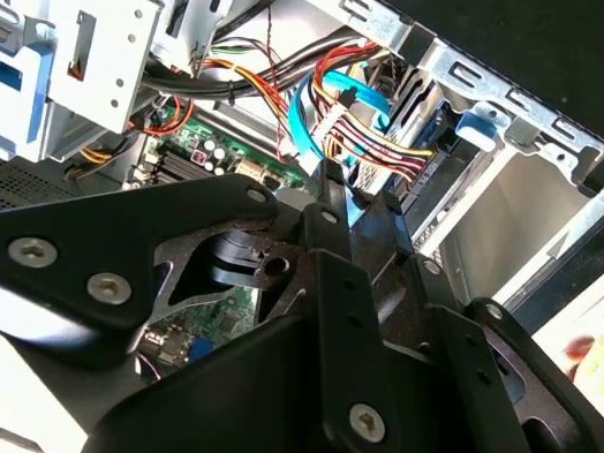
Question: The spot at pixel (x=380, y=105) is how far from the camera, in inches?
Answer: 9.9

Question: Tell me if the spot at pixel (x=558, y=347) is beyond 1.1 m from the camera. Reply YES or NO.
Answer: NO.

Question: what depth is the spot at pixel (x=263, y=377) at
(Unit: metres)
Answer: 0.072

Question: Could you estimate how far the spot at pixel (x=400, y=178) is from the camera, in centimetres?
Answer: 22.2

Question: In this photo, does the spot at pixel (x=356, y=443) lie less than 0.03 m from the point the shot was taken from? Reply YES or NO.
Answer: NO.

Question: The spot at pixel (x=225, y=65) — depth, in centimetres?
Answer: 30.3

